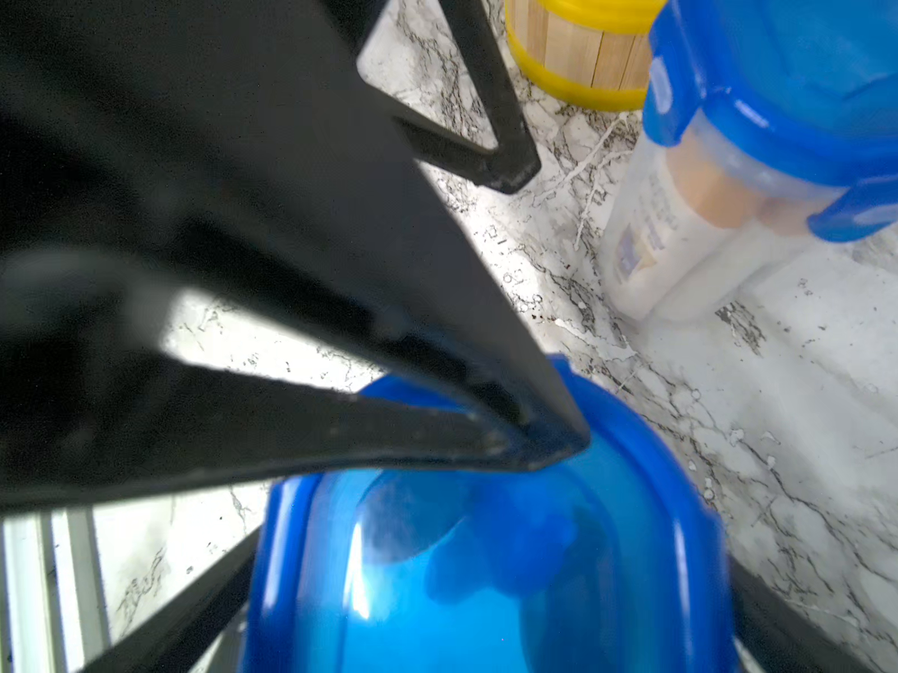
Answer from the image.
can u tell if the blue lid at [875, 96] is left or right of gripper right
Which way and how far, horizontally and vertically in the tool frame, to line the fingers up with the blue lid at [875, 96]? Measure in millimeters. 89 right / 93 up
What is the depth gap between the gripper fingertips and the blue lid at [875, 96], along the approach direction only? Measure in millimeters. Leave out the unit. 35
